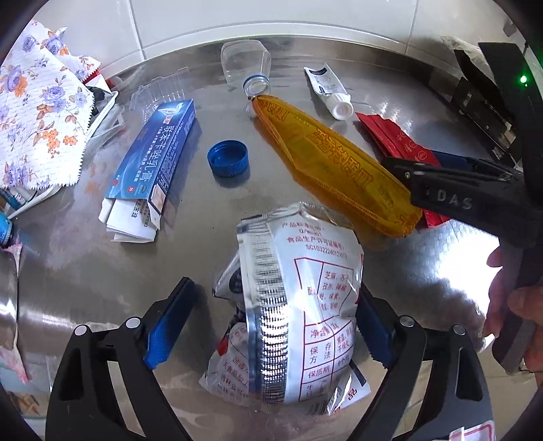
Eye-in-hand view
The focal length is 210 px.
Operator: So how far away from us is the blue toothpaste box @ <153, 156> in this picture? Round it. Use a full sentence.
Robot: The blue toothpaste box @ <153, 156> has a depth from the camera of 5 inches.
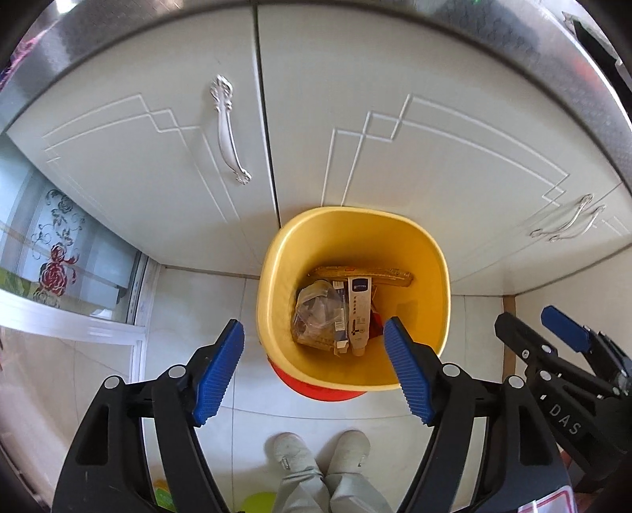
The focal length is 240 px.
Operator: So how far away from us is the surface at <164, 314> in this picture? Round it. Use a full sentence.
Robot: The surface at <164, 314> has a depth from the camera of 27 inches.
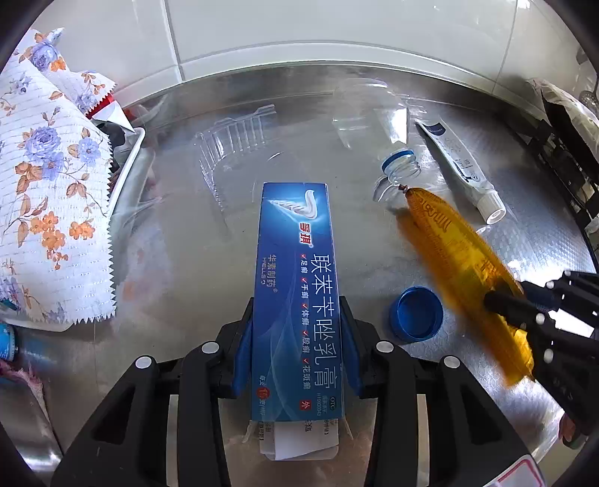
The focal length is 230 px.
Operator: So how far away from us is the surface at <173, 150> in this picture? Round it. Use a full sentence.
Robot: The surface at <173, 150> has a depth from the camera of 8 inches.
